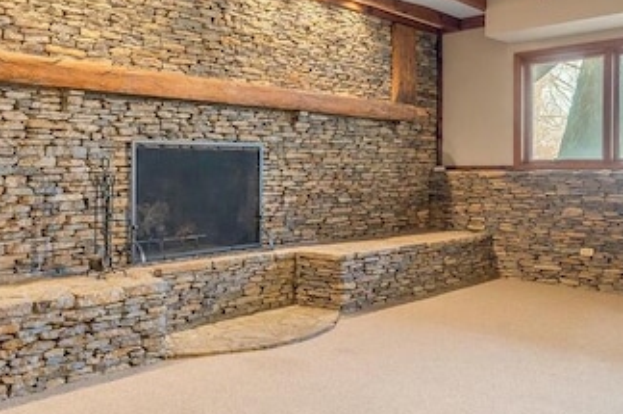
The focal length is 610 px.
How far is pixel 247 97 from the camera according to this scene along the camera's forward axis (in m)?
5.12

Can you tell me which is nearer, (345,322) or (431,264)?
(345,322)

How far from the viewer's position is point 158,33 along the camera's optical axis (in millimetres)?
4578

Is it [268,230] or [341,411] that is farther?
[268,230]

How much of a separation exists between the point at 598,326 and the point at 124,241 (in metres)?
3.70

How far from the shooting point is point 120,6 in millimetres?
4322

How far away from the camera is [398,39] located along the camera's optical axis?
686 centimetres

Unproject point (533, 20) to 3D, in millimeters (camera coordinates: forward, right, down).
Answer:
(6200, 2184, -1859)

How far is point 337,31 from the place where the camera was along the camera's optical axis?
20.3 ft

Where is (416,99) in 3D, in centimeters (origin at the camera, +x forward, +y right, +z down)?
(708, 118, -124)

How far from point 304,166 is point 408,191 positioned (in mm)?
1726

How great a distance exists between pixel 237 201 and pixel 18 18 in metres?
2.26

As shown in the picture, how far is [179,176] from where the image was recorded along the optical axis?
4768 millimetres

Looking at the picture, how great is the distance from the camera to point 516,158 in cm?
696

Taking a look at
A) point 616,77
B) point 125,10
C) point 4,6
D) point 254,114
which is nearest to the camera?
point 4,6

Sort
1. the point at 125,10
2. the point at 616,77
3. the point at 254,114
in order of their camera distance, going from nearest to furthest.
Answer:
the point at 125,10 < the point at 254,114 < the point at 616,77

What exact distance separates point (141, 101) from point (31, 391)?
86.7 inches

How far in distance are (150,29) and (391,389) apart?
3083 millimetres

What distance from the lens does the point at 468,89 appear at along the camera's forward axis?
7.23 m

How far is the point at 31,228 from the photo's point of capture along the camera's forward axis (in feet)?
12.6

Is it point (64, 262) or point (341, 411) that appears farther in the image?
point (64, 262)

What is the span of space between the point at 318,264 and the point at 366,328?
762mm

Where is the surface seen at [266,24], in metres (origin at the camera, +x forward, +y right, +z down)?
(5.45, -0.42, -1.66)
